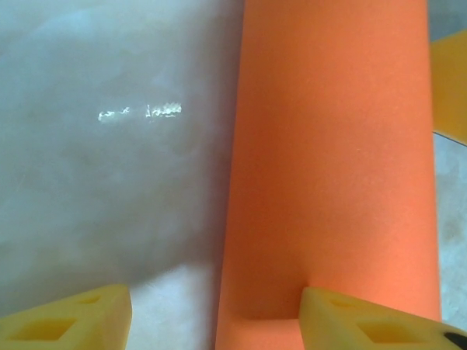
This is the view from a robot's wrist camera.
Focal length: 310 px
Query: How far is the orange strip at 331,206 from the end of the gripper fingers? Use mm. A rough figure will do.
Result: 46
